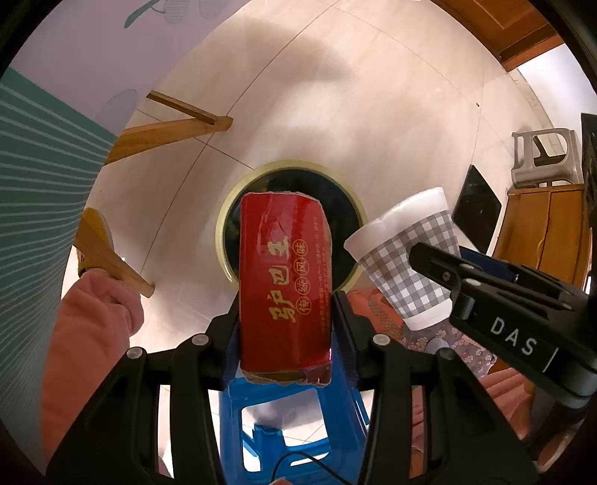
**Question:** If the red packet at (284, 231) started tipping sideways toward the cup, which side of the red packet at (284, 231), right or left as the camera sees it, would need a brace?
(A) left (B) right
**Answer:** (B) right

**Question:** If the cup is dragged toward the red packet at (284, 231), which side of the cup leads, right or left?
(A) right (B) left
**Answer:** (B) left

